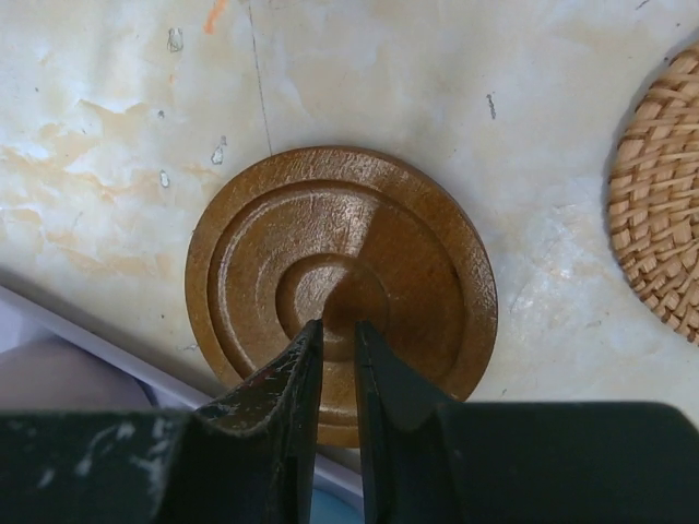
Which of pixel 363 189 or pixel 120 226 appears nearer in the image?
pixel 363 189

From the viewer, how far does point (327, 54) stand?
13.2cm

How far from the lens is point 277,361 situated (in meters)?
0.100

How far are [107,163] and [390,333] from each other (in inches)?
4.85

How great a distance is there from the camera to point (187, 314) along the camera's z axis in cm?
17.3

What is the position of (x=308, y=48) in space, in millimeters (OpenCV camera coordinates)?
(-13, -68, 132)

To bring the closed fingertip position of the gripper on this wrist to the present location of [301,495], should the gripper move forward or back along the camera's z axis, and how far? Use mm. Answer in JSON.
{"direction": "back", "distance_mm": 68}

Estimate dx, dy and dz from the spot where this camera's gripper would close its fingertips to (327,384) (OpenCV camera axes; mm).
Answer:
(-4, 23, 7)

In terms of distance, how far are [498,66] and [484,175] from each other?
1.23 inches

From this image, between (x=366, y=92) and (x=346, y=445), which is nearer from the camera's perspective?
(x=366, y=92)

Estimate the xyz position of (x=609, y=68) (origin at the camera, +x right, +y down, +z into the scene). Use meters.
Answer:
(0.072, -0.054, 0.117)

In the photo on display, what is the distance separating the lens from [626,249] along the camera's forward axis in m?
0.125

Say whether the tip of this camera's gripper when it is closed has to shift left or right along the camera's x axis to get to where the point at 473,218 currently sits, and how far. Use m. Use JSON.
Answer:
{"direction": "right", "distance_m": 0.043}

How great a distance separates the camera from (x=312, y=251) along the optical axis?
14.4 centimetres

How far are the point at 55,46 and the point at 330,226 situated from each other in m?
0.119

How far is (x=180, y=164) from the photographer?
15.4 cm

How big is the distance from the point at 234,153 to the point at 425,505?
0.432 ft

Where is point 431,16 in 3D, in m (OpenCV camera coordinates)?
(0.024, -0.072, 0.123)

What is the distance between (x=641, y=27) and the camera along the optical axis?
11.3 centimetres

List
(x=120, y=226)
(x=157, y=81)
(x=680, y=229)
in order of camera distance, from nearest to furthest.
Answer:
(x=680, y=229), (x=157, y=81), (x=120, y=226)

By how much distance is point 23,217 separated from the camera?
17.7 cm

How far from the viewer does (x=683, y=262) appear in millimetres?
124

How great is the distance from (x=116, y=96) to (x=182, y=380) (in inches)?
4.54

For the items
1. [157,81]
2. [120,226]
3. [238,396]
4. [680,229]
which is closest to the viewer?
[238,396]

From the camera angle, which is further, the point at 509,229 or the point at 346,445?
the point at 346,445

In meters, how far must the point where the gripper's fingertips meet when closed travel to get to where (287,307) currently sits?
0.020

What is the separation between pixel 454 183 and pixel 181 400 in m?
0.132
